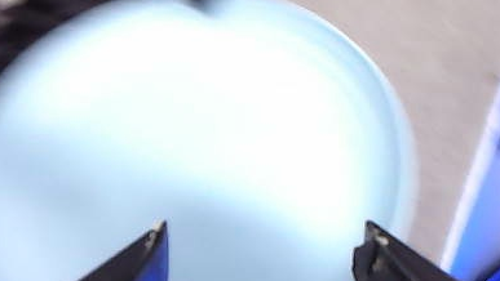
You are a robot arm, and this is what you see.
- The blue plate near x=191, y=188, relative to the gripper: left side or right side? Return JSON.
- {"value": "left"}
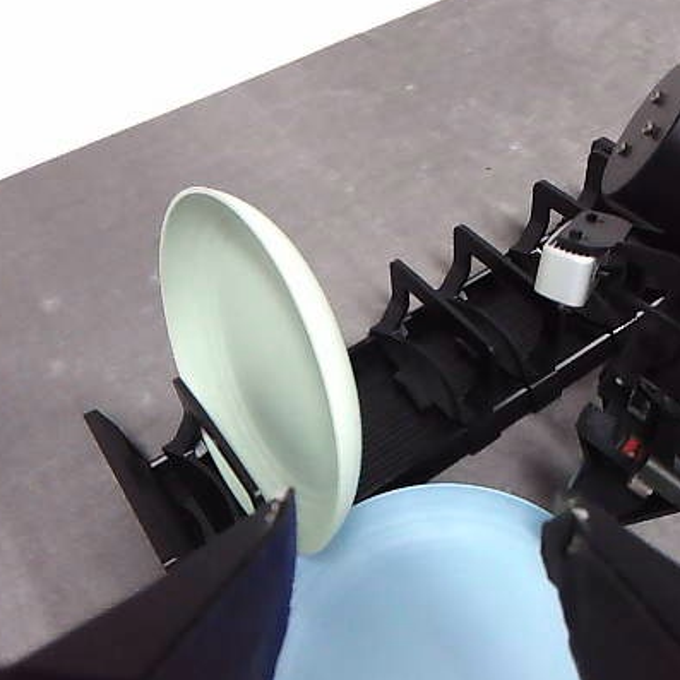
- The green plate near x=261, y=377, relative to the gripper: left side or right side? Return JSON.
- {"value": "left"}
